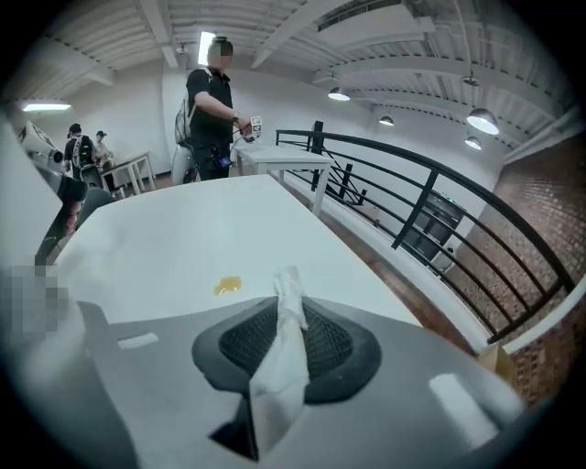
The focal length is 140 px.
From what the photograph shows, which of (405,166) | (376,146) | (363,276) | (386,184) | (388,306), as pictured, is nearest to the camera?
(388,306)

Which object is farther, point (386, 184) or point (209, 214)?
point (386, 184)

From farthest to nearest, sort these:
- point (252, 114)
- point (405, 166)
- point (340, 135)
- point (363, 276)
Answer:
point (405, 166)
point (252, 114)
point (340, 135)
point (363, 276)

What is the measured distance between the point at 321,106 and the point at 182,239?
5080 millimetres

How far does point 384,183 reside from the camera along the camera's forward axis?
167.40 inches

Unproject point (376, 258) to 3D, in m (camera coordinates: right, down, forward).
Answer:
(0.818, 0.284, 1.206)

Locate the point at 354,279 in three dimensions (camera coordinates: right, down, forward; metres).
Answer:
(0.068, 0.055, 0.139)

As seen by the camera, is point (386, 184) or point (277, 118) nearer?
point (277, 118)

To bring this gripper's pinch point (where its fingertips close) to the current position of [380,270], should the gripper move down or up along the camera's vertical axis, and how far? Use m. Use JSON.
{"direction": "down", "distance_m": 0.318}

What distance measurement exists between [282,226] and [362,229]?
1408 millimetres

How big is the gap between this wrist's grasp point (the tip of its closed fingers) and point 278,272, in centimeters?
3.6

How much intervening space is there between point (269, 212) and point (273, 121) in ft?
13.875

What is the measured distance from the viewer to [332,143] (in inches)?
171.23

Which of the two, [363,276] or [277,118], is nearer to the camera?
[363,276]

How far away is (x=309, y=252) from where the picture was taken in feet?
0.556

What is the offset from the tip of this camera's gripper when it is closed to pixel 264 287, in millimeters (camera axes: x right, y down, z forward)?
(-21, 3, 20)

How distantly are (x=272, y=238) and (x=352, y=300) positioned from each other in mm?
123

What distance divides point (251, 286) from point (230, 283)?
22 millimetres

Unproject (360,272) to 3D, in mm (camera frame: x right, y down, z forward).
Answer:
(79, 50, 148)

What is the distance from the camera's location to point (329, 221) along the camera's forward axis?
65.64 inches

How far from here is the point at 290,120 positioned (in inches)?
132.82

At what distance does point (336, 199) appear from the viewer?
191.7cm

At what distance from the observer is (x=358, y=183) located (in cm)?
480.7

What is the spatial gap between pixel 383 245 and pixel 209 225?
143.0cm

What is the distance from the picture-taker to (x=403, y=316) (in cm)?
10.2

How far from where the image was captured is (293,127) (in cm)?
353.5

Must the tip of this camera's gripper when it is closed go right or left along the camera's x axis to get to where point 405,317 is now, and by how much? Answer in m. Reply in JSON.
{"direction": "right", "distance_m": 0.119}
